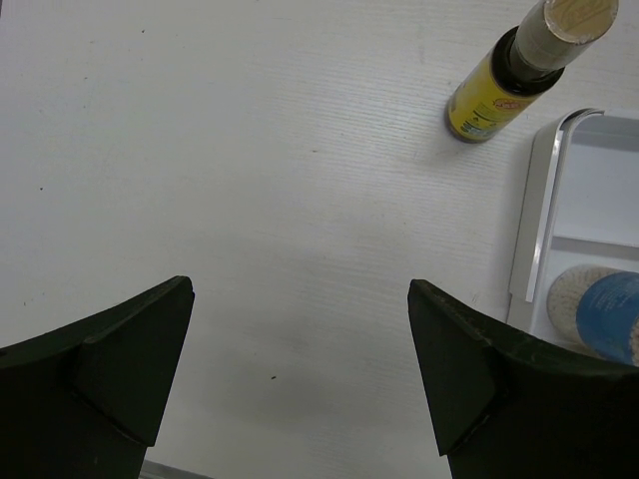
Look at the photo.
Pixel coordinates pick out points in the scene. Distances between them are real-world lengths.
What is the direct line distance between the spot at pixel x=347, y=215 and the spot at pixel x=372, y=165?

4.4 centimeters

Depth ordering question: the spot at pixel x=471, y=397 in front of the spot at pixel x=372, y=165 relative to the camera? (Y/N)

Y

How far is the spot at pixel x=576, y=343 from me, looking through this camera?

29.0 centimeters

Tell me the distance between the camera and the spot at pixel x=347, y=215.

31.6 centimeters

